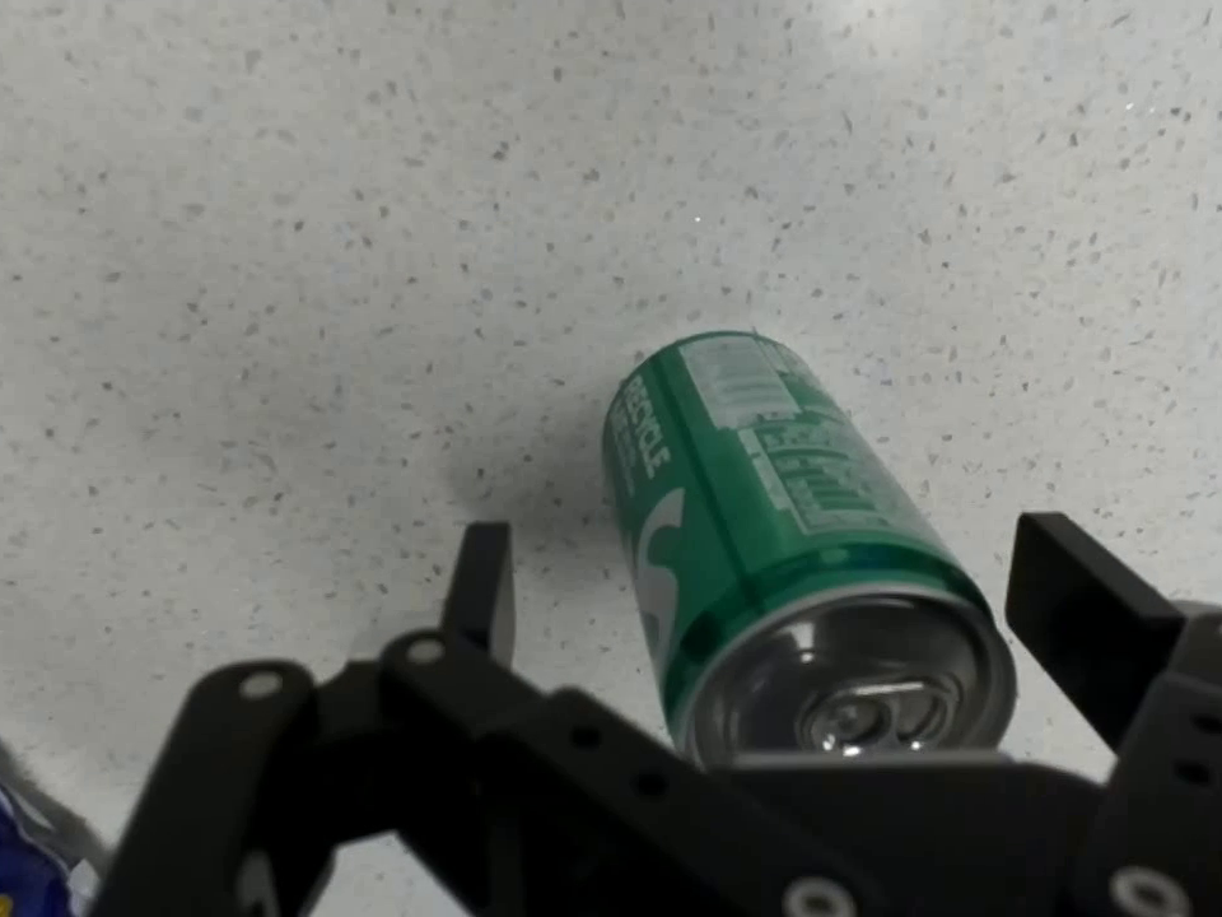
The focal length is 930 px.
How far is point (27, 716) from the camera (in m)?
0.26
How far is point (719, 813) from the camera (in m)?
0.08
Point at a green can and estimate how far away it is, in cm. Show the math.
Position in the image: (788, 549)
Edges: (636, 592), (926, 521)
Span in the image = sqrt((926 - 636)^2 + (592 - 521)^2) = 299 px
True span: about 5.3 cm
Depth = focal length * true span / span in the image = 930 * 5.3 / 299 = 16.5 cm
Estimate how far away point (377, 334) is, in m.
0.22
